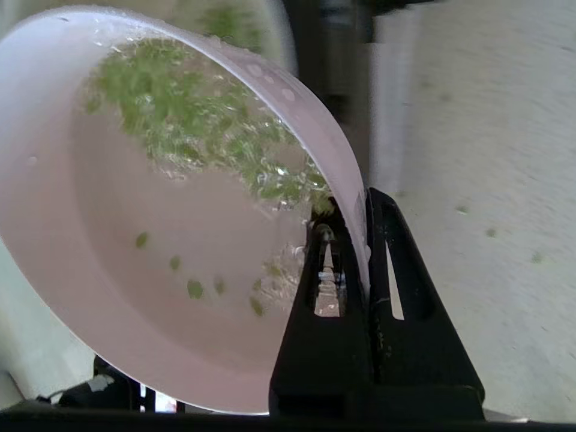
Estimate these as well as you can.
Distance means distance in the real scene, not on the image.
[INFO] the spot at (171, 339) to the spot at (210, 258) straight line: 4.6cm
[INFO] the spot at (225, 293) camera depth: 20.9cm
[INFO] dist the spot at (183, 278) to the spot at (200, 257): 1.5cm
[INFO] straight-line distance the spot at (250, 363) to the spot at (225, 293): 3.8cm
[INFO] the spot at (200, 257) depth from viewpoint: 21.2cm
[INFO] the spot at (250, 363) z-depth: 19.3cm
[INFO] distance camera to the spot at (171, 339): 20.4cm
